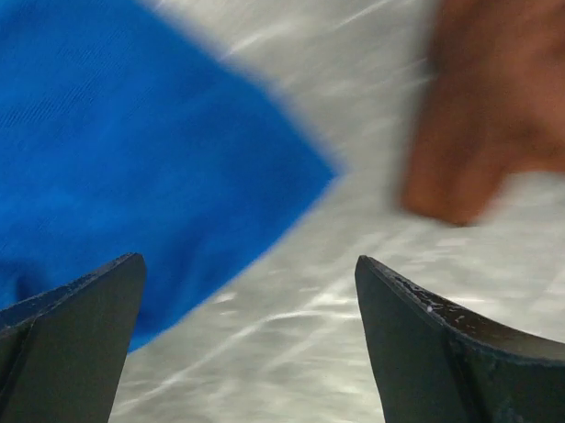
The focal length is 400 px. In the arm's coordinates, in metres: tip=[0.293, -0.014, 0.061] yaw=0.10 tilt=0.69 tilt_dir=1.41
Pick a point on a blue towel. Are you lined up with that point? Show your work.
Blue towel: pixel (81, 147)
Where the gripper would land if it went straight down: (229, 224)
Error right in the image ≈ -0.070 m
Error up in the image ≈ 0.040 m
Image right, in the arm's axes = (cos(yaw), sin(yaw)) = (cos(0.10), sin(0.10)) = (0.995, 0.100)
Image up, in the arm's axes = (-sin(yaw), cos(yaw)) = (-0.100, 0.995)
Move = error right × image right + error up × image up = -0.070 × (0.995, 0.100) + 0.040 × (-0.100, 0.995) = (-0.074, 0.033) m
Goal = tip + move = (0.293, -0.014) + (-0.074, 0.033) = (0.219, 0.019) m
Distance to move = √((-0.074)² + 0.033²) = 0.081 m
Lined up (within 0.02 m)? 0.081 ≥ 0.02, so no
